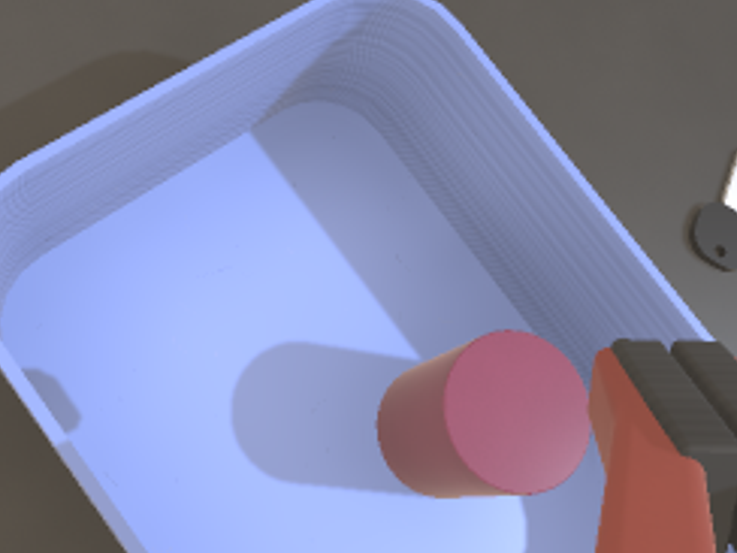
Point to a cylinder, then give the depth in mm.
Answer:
(487, 418), 177 mm

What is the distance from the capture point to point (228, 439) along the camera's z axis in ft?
0.67

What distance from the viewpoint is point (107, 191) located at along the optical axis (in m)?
0.19

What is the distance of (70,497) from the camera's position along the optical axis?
7.61 inches

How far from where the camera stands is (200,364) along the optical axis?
207mm

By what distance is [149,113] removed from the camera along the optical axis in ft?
0.55

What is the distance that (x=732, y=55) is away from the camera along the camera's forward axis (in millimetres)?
291

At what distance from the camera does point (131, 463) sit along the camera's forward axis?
0.644ft

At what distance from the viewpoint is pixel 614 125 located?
0.27 metres

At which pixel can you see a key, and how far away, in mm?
(726, 222), 267 mm

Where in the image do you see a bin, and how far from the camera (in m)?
(267,370), 0.211 m
